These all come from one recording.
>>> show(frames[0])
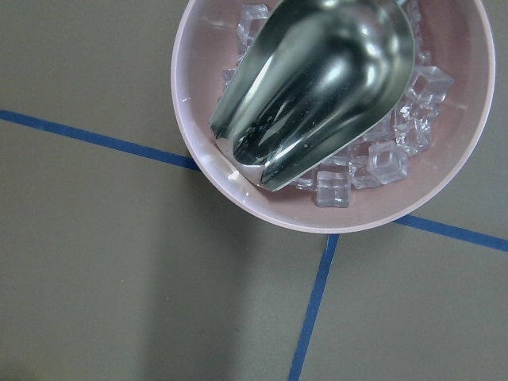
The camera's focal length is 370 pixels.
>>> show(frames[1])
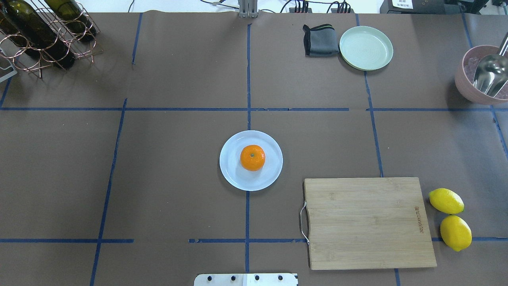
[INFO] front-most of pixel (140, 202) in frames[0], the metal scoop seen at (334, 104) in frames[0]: The metal scoop seen at (334, 104) in frames[0]
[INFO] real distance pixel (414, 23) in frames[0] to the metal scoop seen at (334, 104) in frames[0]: 93 millimeters
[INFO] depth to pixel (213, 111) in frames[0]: 281 millimeters
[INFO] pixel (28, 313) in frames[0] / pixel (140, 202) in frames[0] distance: 161 millimeters
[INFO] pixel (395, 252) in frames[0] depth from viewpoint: 328 millimeters
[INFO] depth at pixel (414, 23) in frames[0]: 267 millimeters
